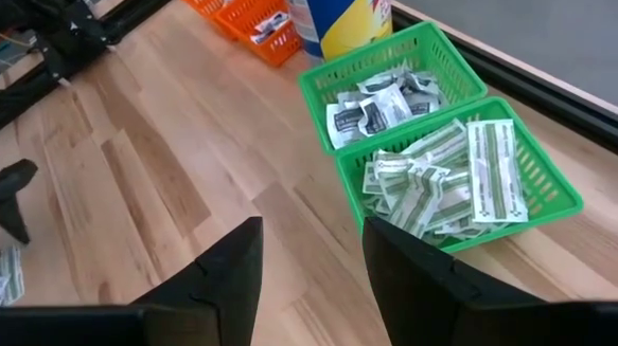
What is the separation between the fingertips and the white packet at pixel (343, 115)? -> 252 millimeters.
